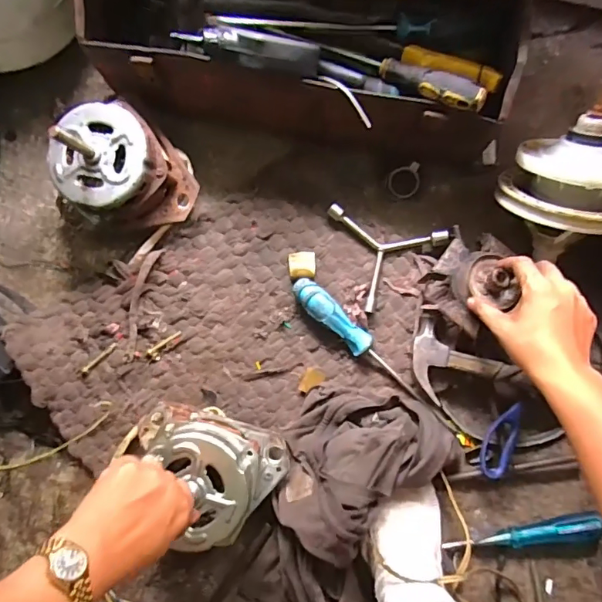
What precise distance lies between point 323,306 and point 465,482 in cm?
27.0

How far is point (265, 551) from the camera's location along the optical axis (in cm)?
54.9

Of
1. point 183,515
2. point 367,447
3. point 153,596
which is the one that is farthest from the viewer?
point 153,596

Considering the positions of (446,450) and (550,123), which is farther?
(550,123)

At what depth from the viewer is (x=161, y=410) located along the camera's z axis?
0.53 meters

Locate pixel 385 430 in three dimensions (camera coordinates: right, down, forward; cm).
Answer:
(9.0, 13.8, 50.6)

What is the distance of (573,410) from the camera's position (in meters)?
0.39

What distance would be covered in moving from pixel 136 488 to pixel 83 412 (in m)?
0.25

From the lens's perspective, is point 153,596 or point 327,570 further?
point 153,596

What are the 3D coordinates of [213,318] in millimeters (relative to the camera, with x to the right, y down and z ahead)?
(-106, 21, 575)

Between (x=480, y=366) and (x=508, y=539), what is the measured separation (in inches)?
7.91

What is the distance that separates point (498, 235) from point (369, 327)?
19.2cm

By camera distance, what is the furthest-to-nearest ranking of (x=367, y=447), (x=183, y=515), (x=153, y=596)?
(x=153, y=596), (x=367, y=447), (x=183, y=515)

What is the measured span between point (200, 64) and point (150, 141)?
100mm

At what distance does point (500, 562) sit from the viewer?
1.807 feet

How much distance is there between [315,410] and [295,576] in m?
0.17

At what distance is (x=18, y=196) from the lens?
0.60m

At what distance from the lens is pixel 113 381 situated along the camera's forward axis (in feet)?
1.87

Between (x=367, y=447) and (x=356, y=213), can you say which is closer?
(x=367, y=447)

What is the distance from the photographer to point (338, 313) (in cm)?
54.0

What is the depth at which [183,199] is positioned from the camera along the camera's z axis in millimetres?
557

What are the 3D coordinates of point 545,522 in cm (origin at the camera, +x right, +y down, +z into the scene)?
(27.8, 25.3, 53.9)

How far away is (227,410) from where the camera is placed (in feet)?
1.85
